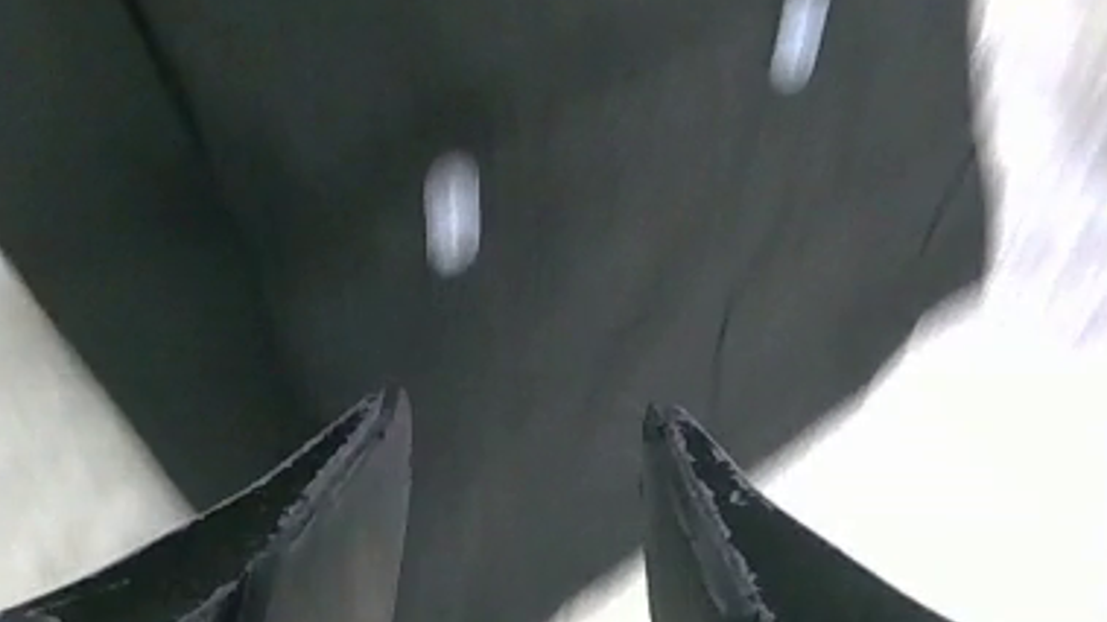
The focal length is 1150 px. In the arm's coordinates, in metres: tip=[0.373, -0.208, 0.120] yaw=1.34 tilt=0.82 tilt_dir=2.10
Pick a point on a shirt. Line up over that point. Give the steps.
Shirt: pixel (515, 18)
Spot straight below the gripper: (254, 254)
Gap right in the picture ≈ 0.057 m
Gap up in the picture ≈ 0.040 m
Picture right, in the arm's axes = (cos(yaw), sin(yaw)) = (cos(1.34), sin(1.34)) = (0.229, 0.973)
Picture up, in the arm's axes = (-sin(yaw), cos(yaw)) = (-0.973, 0.229)
Move = gap right × picture right + gap up × picture up = 0.057 × (0.229, 0.973) + 0.040 × (-0.973, 0.229) = (-0.026, 0.065) m
Goal = tip + move = (0.373, -0.208) + (-0.026, 0.065) = (0.347, -0.143) m
Distance to move = √((-0.026)² + 0.065²) = 0.070 m
Lined up already (within 0.02 m)? 0.070 ≥ 0.02, so no
